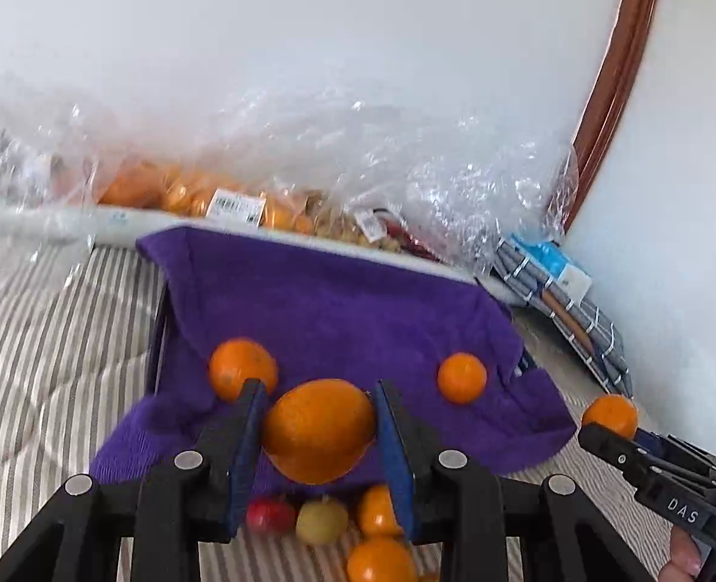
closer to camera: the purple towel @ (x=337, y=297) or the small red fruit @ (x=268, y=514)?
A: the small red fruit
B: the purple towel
A
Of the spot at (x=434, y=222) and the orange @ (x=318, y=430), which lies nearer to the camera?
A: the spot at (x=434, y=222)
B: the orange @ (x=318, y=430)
B
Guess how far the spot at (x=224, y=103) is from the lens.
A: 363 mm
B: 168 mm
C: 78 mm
A
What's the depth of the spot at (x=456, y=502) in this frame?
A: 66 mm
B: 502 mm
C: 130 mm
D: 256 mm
A
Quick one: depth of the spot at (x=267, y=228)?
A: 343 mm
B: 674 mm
A
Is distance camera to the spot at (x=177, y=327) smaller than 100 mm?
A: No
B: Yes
A
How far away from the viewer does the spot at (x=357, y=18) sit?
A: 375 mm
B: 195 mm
A
